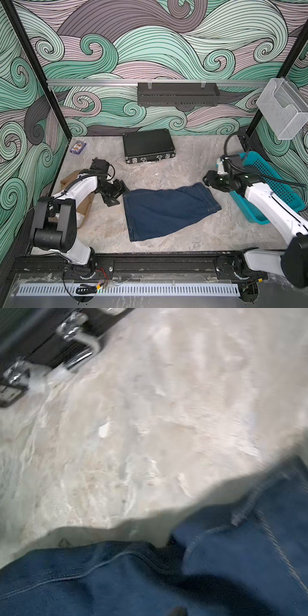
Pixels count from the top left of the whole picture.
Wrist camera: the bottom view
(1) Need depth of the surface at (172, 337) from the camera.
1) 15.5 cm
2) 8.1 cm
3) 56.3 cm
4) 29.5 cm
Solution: 4
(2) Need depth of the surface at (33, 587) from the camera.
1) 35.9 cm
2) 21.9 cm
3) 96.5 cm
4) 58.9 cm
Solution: 1
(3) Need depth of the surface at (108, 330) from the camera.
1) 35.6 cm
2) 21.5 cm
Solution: 1
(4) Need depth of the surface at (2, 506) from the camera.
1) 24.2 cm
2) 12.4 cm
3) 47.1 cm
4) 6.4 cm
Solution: 3
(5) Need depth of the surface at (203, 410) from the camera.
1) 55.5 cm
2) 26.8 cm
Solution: 2
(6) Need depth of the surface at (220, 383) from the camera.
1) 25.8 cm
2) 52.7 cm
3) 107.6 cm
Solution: 1
